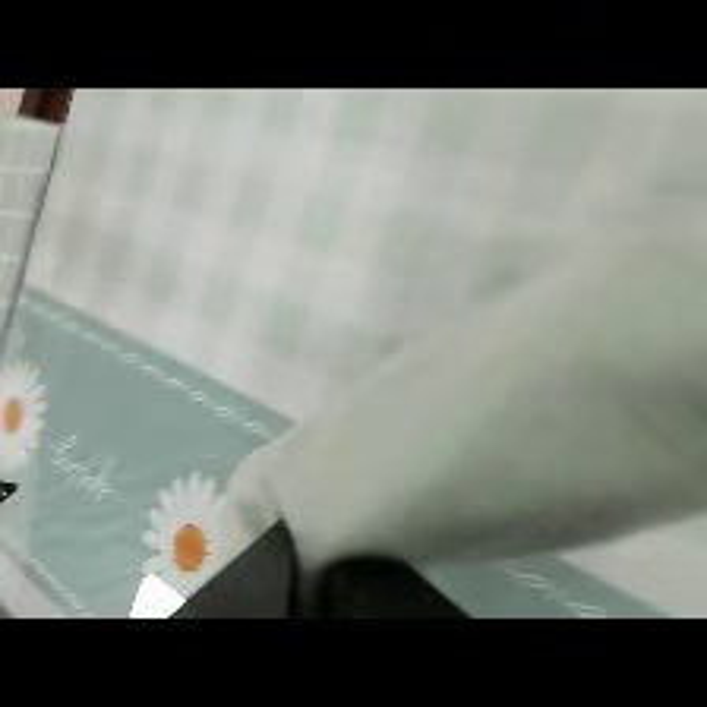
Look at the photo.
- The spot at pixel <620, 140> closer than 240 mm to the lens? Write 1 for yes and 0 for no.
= 0
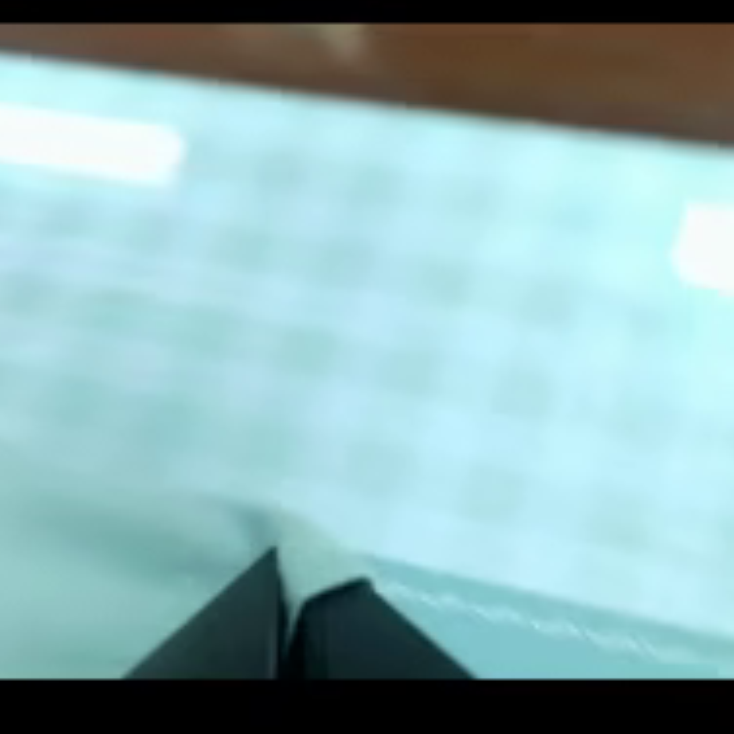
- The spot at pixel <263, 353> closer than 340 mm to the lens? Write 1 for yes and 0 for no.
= 0
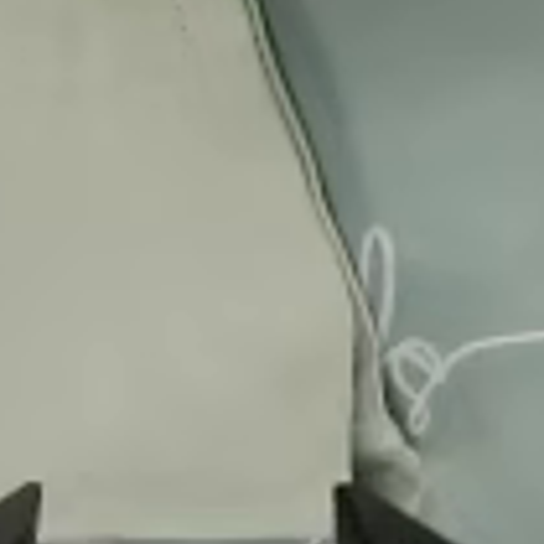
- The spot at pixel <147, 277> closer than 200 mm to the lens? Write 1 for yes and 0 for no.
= 0
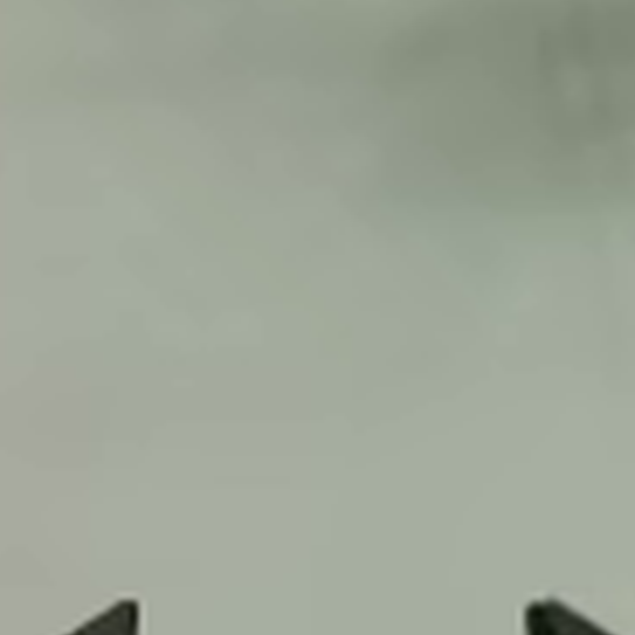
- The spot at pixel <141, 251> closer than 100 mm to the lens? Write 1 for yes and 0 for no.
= 0
